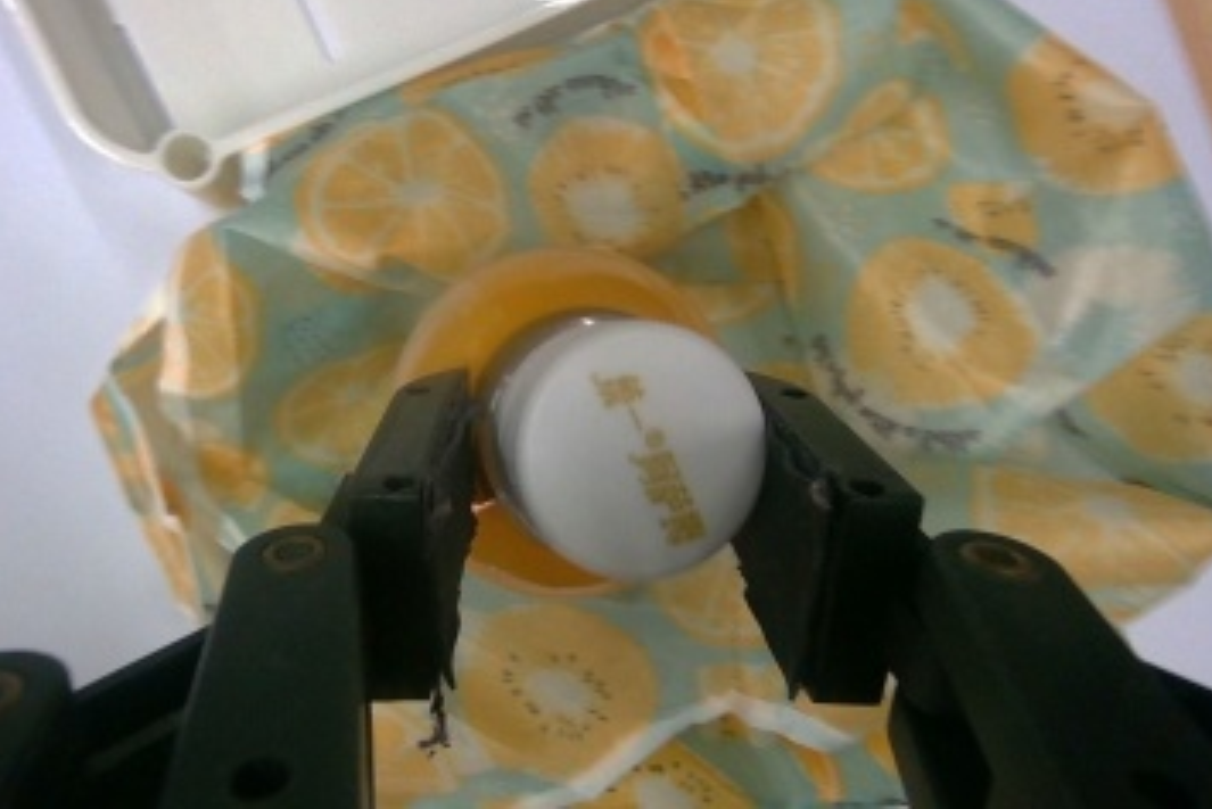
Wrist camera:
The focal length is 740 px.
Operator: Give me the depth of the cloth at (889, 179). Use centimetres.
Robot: 20.5cm.
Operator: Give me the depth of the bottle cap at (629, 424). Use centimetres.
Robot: 8.8cm.
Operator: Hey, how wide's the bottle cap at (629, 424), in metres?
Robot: Something like 0.033m.
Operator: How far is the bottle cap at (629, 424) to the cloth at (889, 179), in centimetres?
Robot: Approximately 16.1cm.
